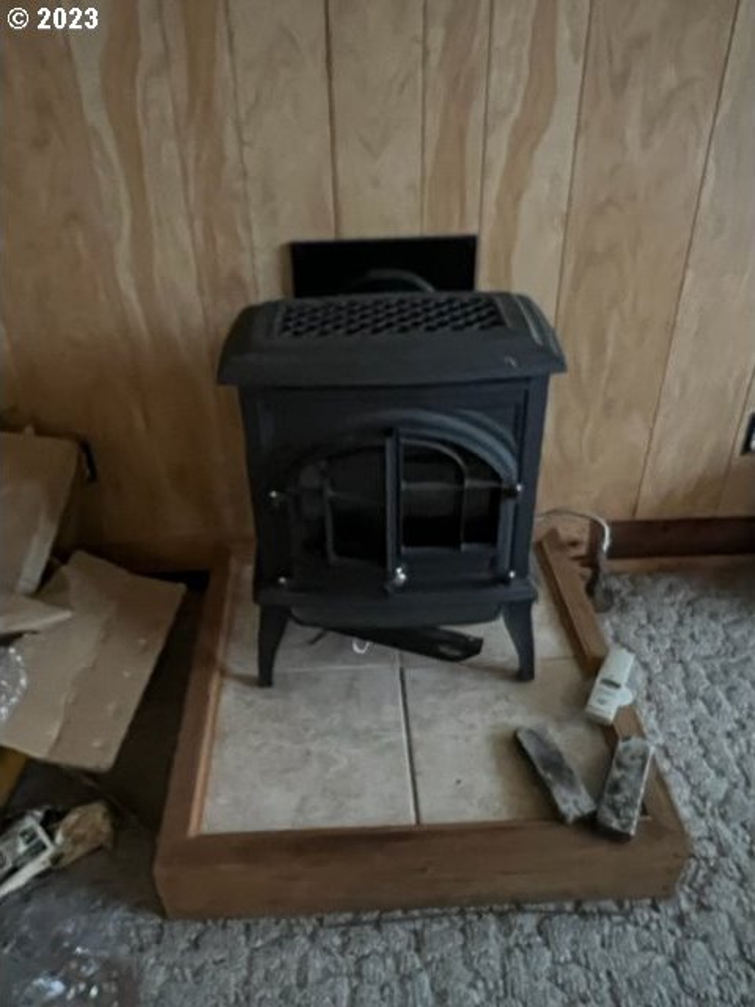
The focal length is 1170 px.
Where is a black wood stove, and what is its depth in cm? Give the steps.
Location: (395, 463)
Edges: (386, 274), (405, 649)
Apparent size = sqrt((405 - 386)^2 + (649 - 274)^2) = 375 px
Real size ≈ 65.0 cm
Distance = focal length * real size / apparent size = 1170 * 65.0 / 375 = 202.8 cm
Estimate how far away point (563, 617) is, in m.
2.450
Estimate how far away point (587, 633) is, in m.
2.375
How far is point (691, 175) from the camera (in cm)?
227.2
